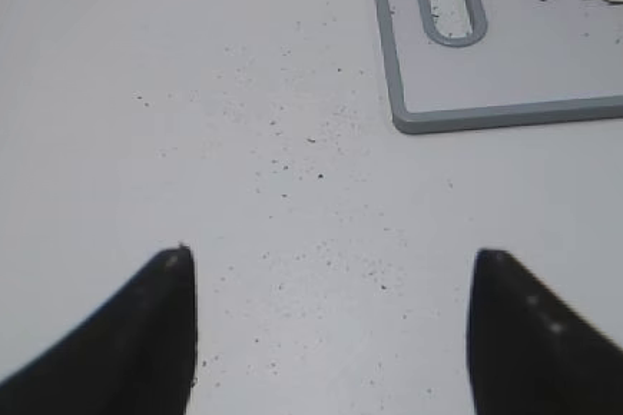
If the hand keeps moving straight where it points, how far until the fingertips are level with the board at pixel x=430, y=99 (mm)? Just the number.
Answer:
294
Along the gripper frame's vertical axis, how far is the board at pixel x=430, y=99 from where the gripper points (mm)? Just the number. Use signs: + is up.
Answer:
-66
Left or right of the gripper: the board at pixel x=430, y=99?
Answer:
right
